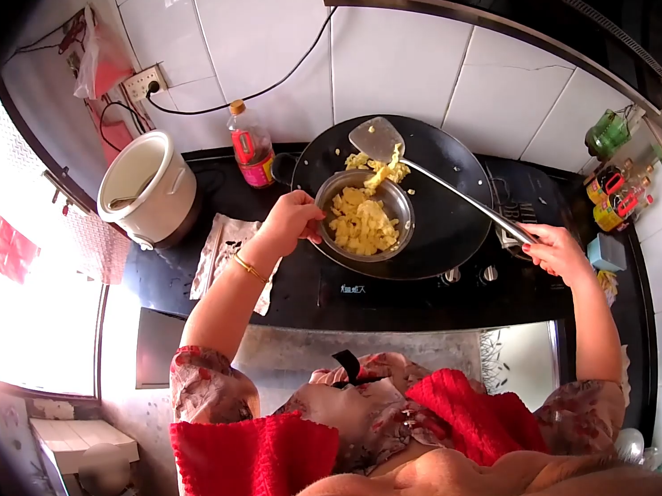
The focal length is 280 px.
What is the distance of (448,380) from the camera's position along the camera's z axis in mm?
259

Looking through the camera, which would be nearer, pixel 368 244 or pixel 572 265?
pixel 572 265

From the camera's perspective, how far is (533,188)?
0.637m

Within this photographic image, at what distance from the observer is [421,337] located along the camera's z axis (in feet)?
4.360

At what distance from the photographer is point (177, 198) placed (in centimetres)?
60.8

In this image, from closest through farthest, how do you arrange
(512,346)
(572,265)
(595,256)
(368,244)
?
(572,265) → (368,244) → (595,256) → (512,346)

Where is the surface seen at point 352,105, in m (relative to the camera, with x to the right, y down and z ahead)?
(0.044, -0.371, 0.645)

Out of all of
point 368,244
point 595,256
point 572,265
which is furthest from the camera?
point 595,256

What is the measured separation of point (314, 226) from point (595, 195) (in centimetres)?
105.1

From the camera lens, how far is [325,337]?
1390 millimetres

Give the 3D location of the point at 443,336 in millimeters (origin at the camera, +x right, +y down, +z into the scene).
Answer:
(591, 482, 1332)

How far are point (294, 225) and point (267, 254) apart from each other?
55mm

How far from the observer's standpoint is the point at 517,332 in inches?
32.54

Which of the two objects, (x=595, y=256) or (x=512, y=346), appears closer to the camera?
(x=595, y=256)

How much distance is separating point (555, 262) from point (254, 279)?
0.420 metres

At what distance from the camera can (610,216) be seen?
22.12 inches

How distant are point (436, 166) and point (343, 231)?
328 mm

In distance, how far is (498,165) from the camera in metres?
0.704

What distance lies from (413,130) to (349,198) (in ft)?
1.020

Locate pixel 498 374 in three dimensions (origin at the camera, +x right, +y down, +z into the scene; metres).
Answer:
(0.714, 0.571, 0.946)

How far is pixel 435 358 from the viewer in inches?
51.19

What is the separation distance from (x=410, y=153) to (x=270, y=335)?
45.82 inches
